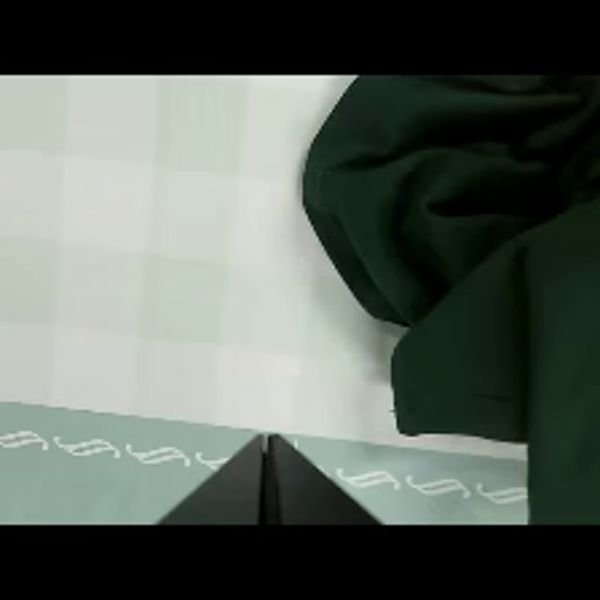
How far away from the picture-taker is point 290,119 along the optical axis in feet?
0.943

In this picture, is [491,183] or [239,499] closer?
[239,499]

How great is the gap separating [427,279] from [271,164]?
0.300ft

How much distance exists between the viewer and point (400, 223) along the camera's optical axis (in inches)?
11.18

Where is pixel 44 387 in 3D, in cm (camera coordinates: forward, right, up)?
(31.4, -11.1, -2.7)

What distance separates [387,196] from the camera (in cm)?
27.8

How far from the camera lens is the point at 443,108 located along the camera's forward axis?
0.918ft

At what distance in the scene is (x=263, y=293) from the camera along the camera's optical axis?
30.5 cm

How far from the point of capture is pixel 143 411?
1.040 feet

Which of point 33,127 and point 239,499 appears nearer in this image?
point 239,499

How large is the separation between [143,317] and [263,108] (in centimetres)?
11.6

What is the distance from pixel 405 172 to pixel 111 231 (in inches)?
5.58

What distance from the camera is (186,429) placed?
319 mm

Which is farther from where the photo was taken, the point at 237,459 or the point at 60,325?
the point at 60,325

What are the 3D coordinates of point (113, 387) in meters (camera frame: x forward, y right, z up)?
(0.314, -0.075, -0.028)

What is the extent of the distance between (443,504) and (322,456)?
70 mm

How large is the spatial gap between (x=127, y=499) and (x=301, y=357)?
4.70 inches

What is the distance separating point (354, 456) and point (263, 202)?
0.457 ft

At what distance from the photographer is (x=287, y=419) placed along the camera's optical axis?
0.318 m

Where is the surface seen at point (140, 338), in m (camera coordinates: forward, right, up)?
(0.309, -0.060, -0.003)

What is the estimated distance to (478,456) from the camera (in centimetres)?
32.3
